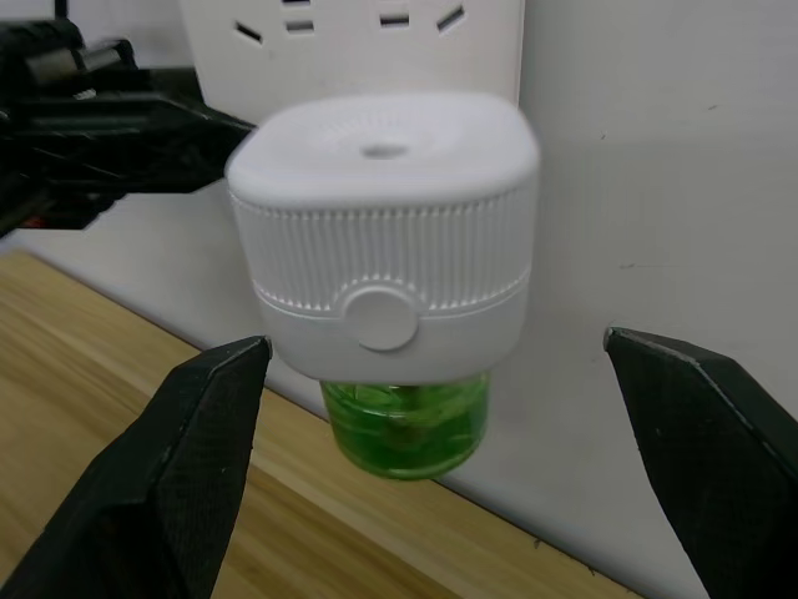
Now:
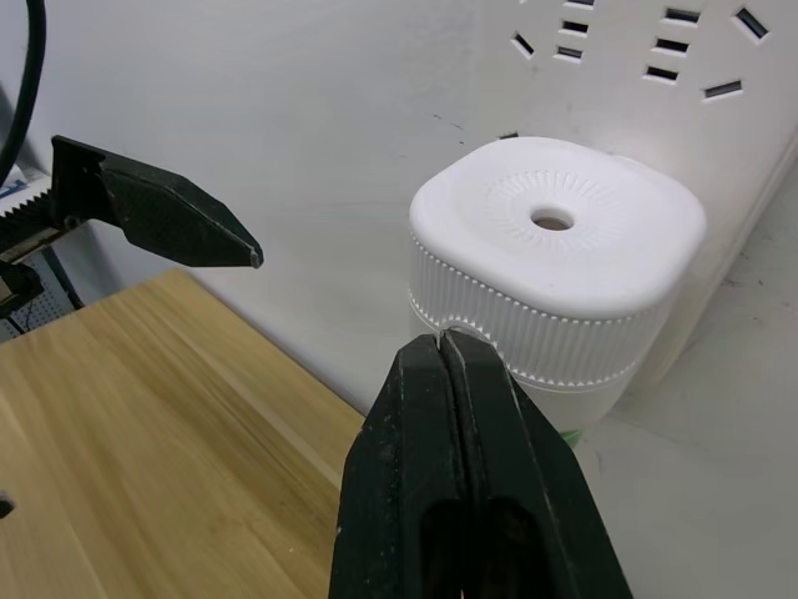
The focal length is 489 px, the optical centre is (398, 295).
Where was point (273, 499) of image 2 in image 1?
hidden
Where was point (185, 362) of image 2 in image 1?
[42, 345]
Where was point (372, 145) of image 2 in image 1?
hidden
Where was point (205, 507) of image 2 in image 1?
hidden
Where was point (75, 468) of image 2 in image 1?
out of view
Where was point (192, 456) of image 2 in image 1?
[63, 433]
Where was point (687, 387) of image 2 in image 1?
hidden
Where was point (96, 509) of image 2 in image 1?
out of view
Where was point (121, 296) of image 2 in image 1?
out of view
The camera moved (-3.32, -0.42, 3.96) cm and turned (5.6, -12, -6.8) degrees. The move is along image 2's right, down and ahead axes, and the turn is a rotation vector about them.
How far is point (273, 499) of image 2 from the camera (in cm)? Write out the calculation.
In image 1: hidden, so can't triangulate
Estimated depth ≈ 33.8 cm
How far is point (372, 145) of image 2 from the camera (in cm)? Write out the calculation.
In image 1: hidden, so can't triangulate
Estimated depth ≈ 23.5 cm
